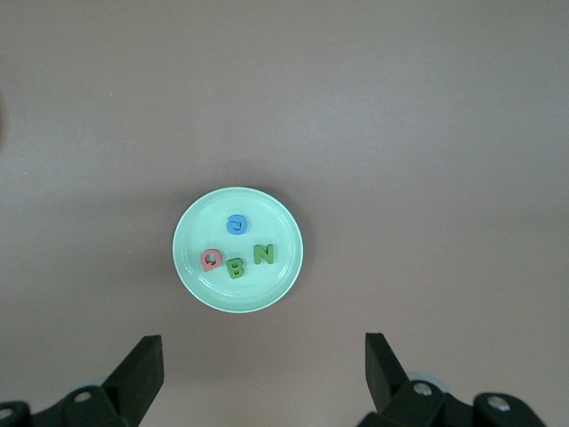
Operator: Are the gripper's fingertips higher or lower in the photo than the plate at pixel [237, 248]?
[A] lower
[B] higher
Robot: A
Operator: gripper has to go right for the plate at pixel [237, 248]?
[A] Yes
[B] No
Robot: B
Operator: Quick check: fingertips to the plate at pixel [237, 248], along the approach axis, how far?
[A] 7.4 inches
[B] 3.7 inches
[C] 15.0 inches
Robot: C
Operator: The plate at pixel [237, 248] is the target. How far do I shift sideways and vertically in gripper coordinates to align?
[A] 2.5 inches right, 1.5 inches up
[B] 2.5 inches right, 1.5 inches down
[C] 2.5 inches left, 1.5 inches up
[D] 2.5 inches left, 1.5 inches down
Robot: D
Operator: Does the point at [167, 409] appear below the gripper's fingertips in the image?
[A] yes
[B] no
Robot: A
